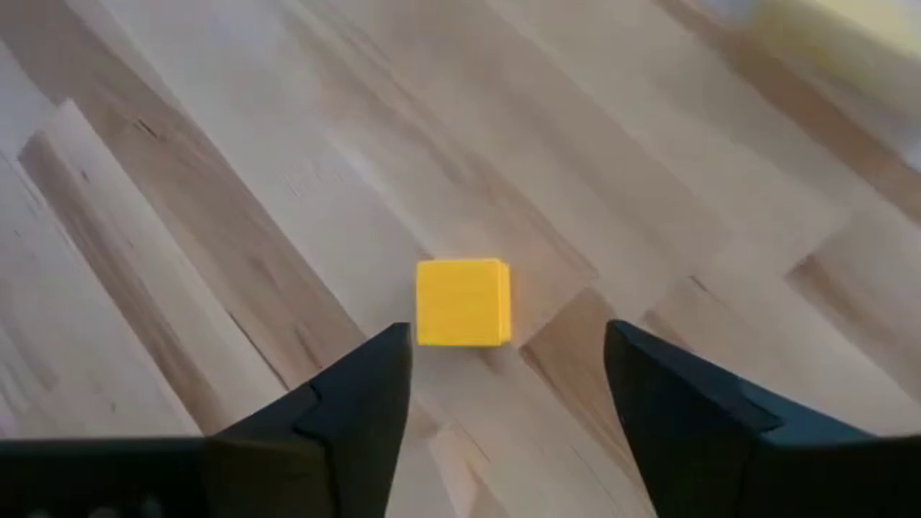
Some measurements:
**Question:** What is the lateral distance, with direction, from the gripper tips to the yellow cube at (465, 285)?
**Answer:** That's 1.2 centimeters left.

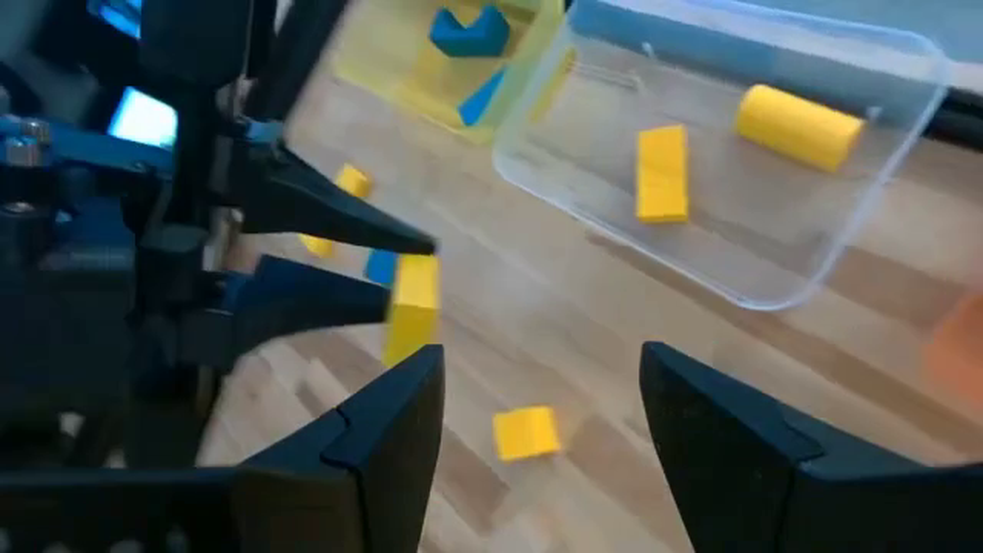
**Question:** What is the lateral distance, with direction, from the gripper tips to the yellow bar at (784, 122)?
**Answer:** That's 15.0 centimeters right.

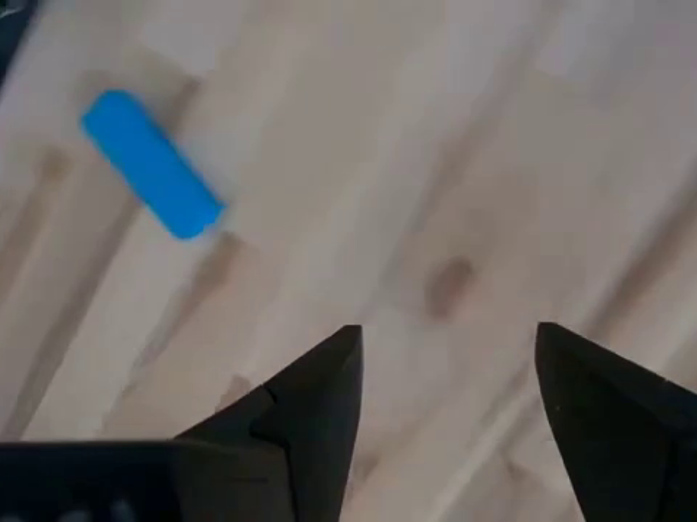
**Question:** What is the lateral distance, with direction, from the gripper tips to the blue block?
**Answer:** That's 14.4 centimeters left.

